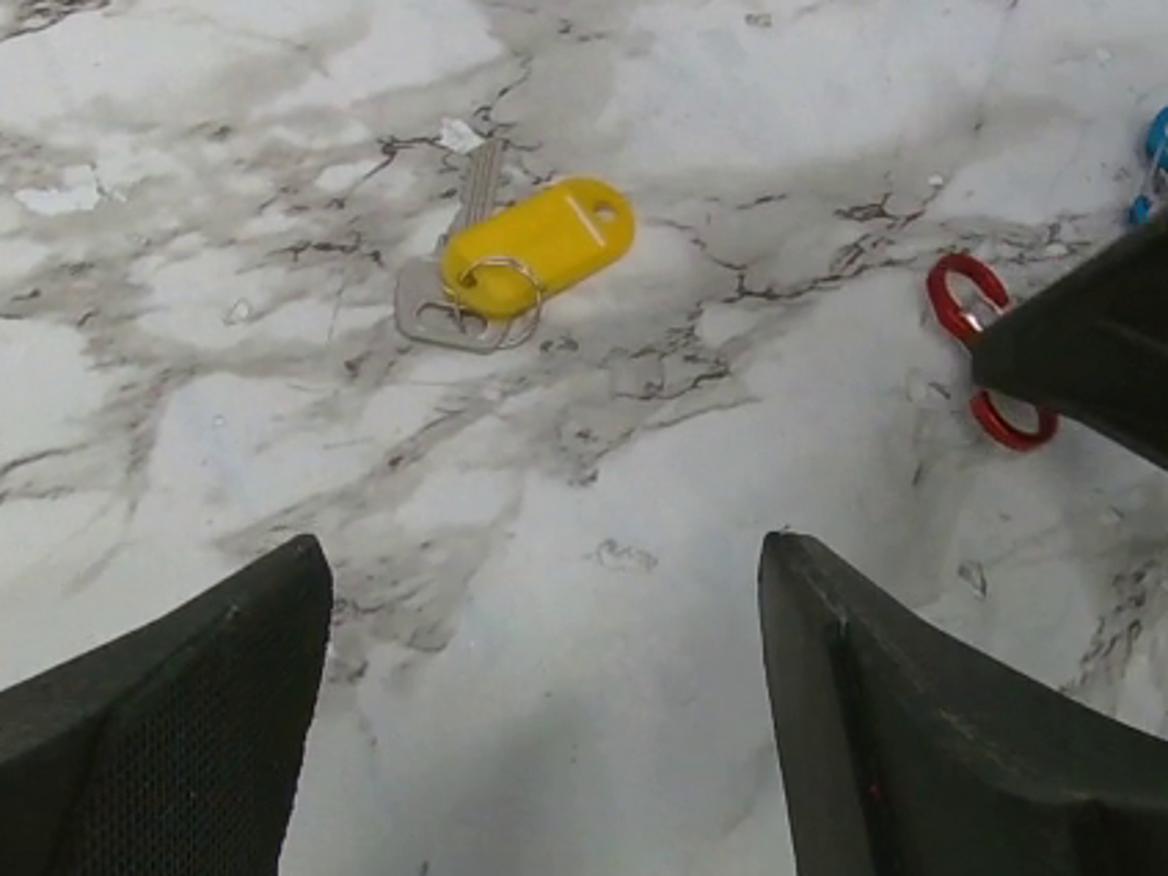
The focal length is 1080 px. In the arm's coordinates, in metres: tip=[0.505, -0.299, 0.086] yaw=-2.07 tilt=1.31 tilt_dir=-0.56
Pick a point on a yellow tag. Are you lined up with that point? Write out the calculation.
Yellow tag: at (566, 232)
Where the gripper would land if lowered straight down: (480, 659)
Error right in the image ≈ 0.014 m
Error up in the image ≈ 0.094 m
Image right, in the arm's axes = (cos(yaw), sin(yaw)) = (cos(-2.07), sin(-2.07)) = (-0.479, -0.878)
Image up, in the arm's axes = (-sin(yaw), cos(yaw)) = (0.878, -0.479)
Move = error right × image right + error up × image up = 0.014 × (-0.479, -0.878) + 0.094 × (0.878, -0.479) = (0.076, -0.057) m
Target = tip + move = (0.505, -0.299) + (0.076, -0.057) = (0.581, -0.356) m
Distance to move = √(0.076² + (-0.057)²) = 0.095 m
Lined up (within 0.02 m)? 0.095 ≥ 0.02, so no
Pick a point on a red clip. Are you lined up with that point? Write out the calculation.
Red clip: at (957, 265)
Where the gripper would land if lowered straight down: (480, 659)
Error right in the image ≈ 0.113 m
Error up in the image ≈ 0.100 m
Image right, in the arm's axes = (cos(yaw), sin(yaw)) = (cos(-2.07), sin(-2.07)) = (-0.479, -0.878)
Image up, in the arm's axes = (-sin(yaw), cos(yaw)) = (0.878, -0.479)
Move = error right × image right + error up × image up = 0.113 × (-0.479, -0.878) + 0.100 × (0.878, -0.479) = (0.034, -0.147) m
Target = tip + move = (0.505, -0.299) + (0.034, -0.147) = (0.539, -0.446) m
Distance to move = √(0.034² + (-0.147)²) = 0.151 m
Lined up (within 0.02 m)? 0.151 ≥ 0.02, so no
